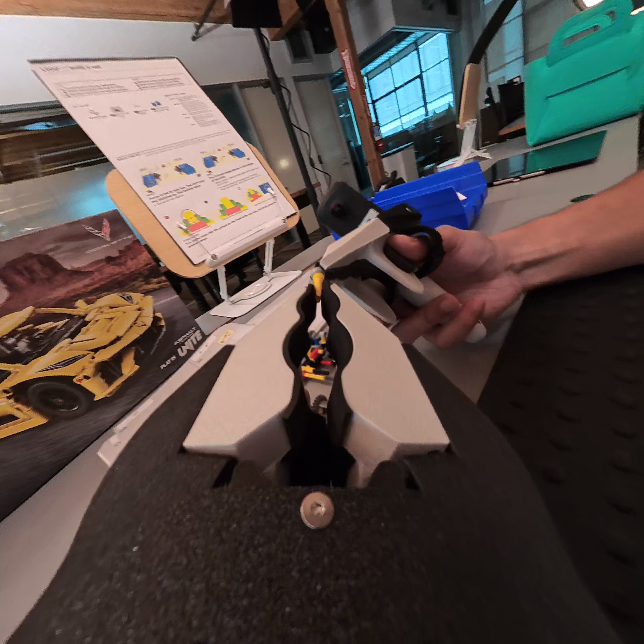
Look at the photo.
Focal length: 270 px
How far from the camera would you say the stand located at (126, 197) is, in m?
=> 0.487m
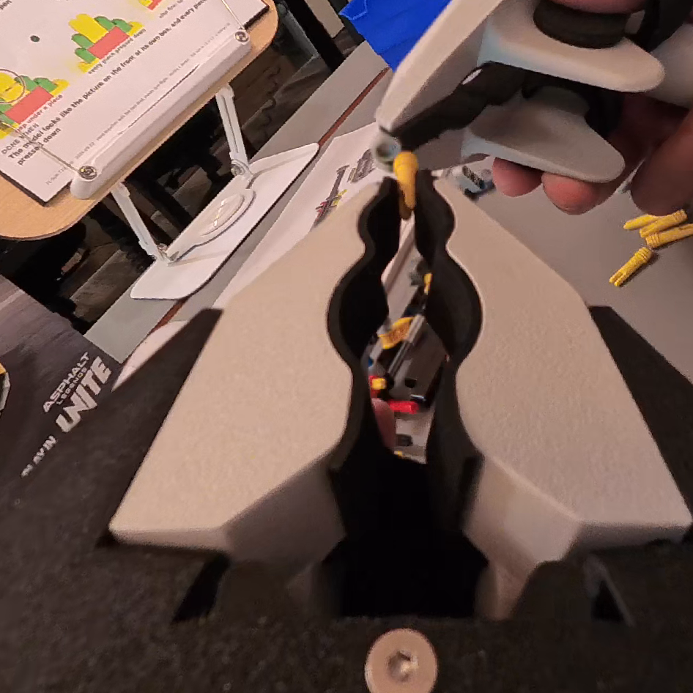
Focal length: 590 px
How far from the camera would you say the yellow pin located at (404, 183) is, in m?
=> 0.132m
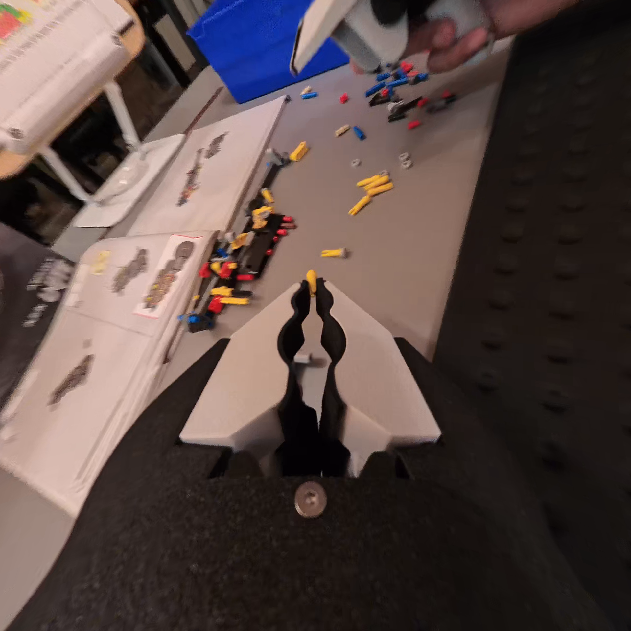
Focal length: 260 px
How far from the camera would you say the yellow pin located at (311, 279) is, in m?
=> 0.139m
